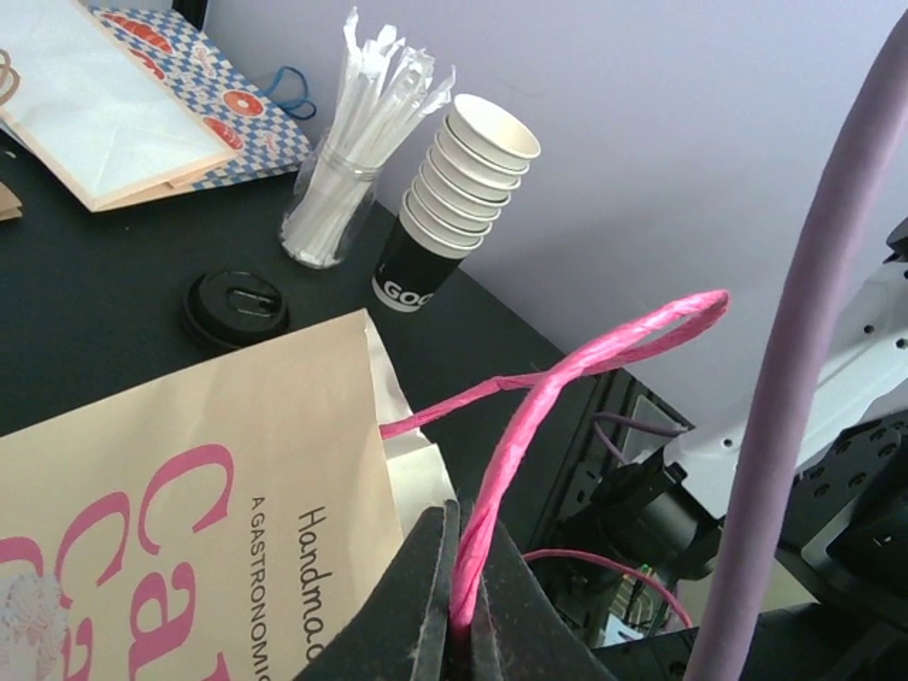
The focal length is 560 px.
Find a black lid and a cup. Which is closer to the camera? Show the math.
Black lid: pixel (234, 311), depth ≈ 44.5 cm
Cup: pixel (417, 261), depth ≈ 54.3 cm
Comparison: 44.5 < 54.3
Answer: black lid
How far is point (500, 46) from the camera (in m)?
0.619
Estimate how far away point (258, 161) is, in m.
0.598
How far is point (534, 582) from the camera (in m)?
0.067
